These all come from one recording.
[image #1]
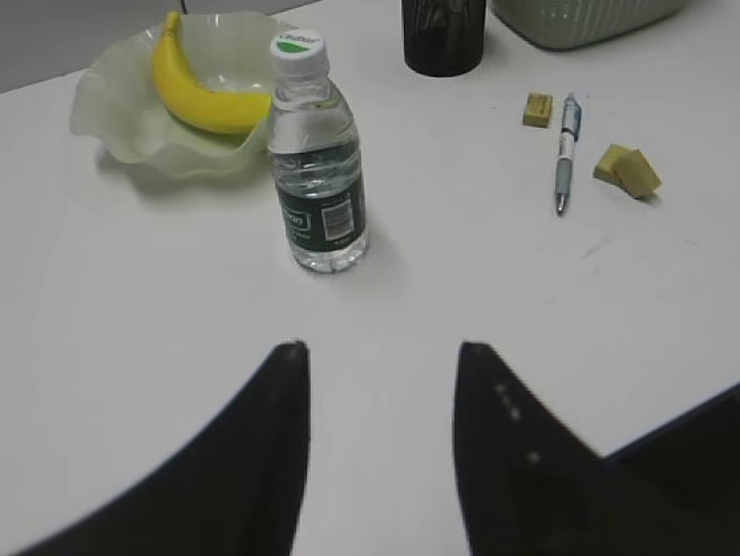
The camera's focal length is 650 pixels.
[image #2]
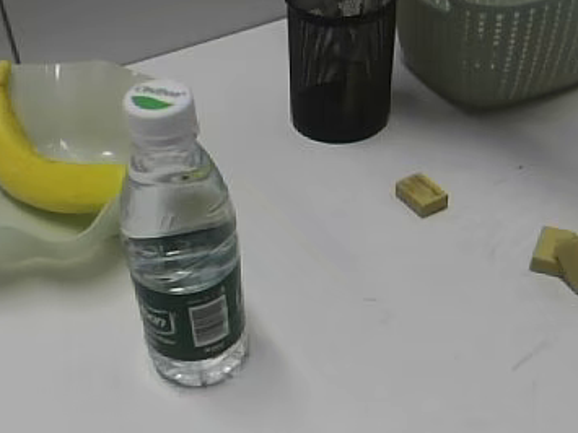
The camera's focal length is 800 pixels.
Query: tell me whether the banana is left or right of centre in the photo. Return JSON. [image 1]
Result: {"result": "left"}
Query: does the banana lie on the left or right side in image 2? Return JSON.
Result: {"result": "left"}
